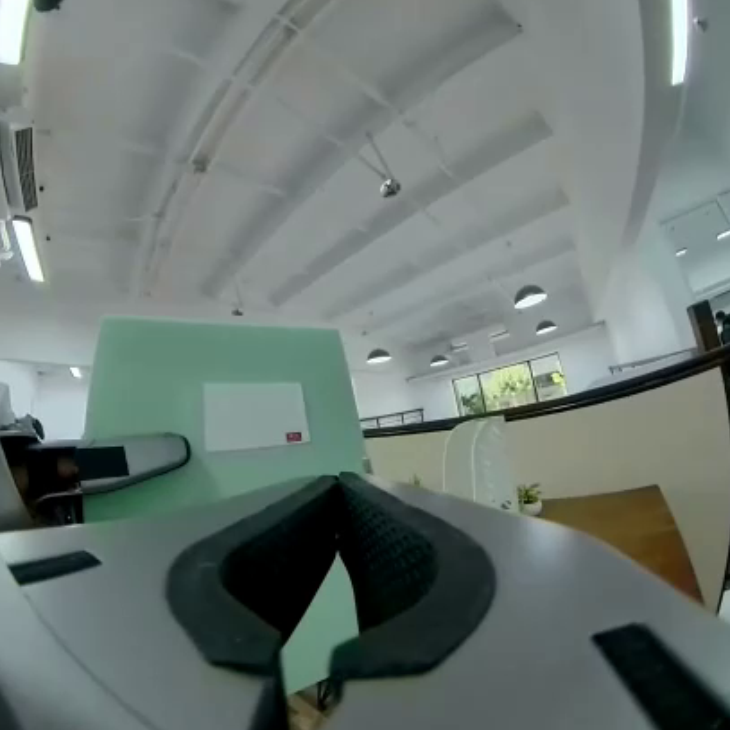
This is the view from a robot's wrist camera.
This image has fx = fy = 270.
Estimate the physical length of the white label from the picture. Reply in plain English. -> Around 9.0 centimeters, longest side.
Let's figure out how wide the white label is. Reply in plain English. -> The white label: about 5.6 centimeters.
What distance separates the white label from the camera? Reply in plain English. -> About 22.3 centimeters from the camera.
